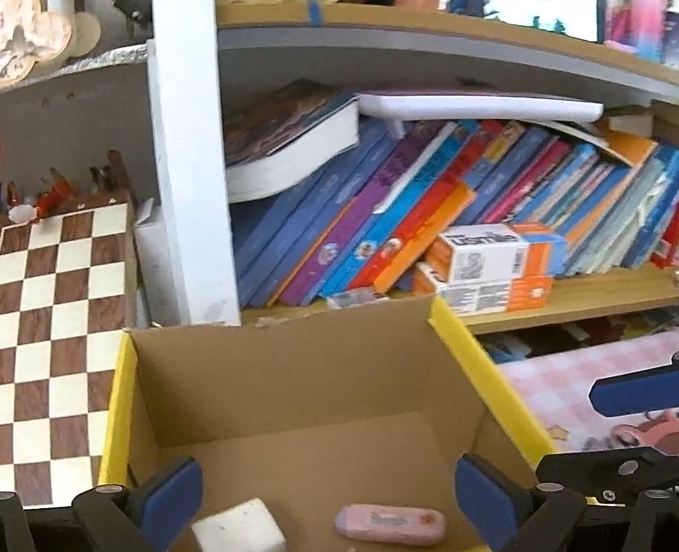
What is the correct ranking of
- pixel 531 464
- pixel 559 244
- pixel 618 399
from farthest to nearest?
pixel 559 244 → pixel 531 464 → pixel 618 399

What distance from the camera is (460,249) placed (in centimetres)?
45.8

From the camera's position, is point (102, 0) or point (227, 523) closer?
point (227, 523)

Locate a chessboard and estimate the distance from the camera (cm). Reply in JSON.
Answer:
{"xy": [51, 350], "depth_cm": 32.6}

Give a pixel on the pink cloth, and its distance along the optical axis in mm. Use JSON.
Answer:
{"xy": [556, 376], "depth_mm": 478}

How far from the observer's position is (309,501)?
1.124ft

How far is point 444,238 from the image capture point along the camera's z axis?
1.566 feet

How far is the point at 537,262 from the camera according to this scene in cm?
49.4

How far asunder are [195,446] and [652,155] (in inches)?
25.21

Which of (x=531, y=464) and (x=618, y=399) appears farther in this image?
(x=531, y=464)

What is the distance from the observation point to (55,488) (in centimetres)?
27.1

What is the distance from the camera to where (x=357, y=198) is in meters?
0.476

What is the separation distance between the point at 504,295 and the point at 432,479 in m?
0.222

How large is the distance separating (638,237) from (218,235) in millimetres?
578

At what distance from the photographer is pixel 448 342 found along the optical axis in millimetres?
355

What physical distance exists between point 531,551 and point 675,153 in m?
0.716

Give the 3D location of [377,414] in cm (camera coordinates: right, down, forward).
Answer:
(3.4, 12.0, 41.9)

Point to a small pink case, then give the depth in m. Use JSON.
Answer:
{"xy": [390, 524], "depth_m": 0.301}

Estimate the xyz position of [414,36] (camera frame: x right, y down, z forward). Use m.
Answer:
(0.075, -0.243, 0.454)

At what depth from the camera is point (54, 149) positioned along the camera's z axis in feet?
1.798

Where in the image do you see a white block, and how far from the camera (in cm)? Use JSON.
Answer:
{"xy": [240, 539], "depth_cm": 27.6}
